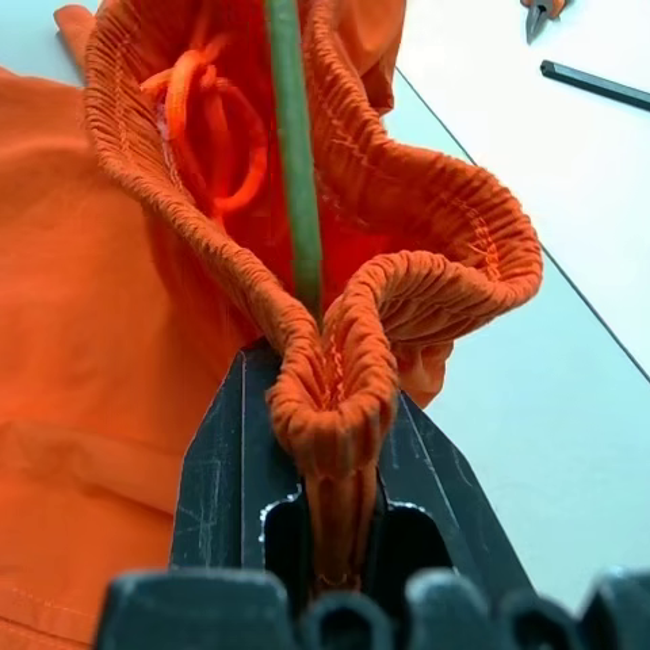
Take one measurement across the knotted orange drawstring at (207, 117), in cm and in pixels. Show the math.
True size ≈ 1.9 cm
Edges: (168, 135), (247, 100)
Apparent size = √((247 − 168)² + (135 − 100)²) = 86 px
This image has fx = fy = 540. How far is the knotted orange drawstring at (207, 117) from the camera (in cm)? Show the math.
Distance = focal length × true size / apparent size = 540 × 1.9 / 86 = 11.9 cm
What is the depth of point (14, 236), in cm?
23.5
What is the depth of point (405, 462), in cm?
6.2
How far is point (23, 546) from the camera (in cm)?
17.1
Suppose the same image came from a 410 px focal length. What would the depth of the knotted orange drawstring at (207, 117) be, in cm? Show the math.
Distance = focal length × true size / apparent size = 410 × 1.9 / 86 = 9.1 cm
